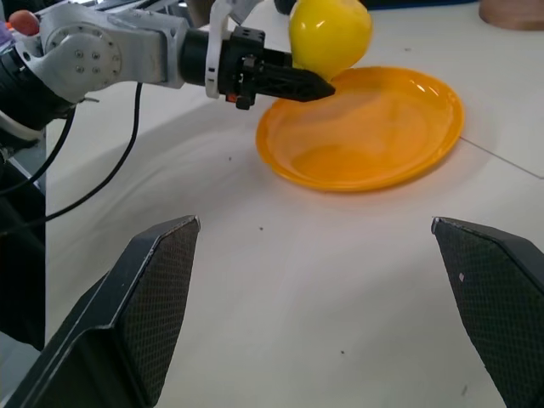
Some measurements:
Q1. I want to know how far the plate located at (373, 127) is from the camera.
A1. 32.4 centimetres

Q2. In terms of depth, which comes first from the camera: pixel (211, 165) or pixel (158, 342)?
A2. Pixel (158, 342)

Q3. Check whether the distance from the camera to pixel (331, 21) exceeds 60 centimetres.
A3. No

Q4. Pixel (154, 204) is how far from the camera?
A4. 33.3 centimetres

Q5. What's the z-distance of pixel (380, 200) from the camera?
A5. 26.9 centimetres

